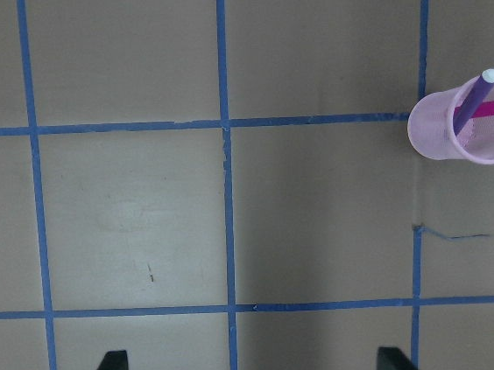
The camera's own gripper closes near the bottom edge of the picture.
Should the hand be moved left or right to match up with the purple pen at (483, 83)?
Confirmed: right.
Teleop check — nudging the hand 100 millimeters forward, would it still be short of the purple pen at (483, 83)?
Yep
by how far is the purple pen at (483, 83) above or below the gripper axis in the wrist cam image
Go 153 millimeters up.
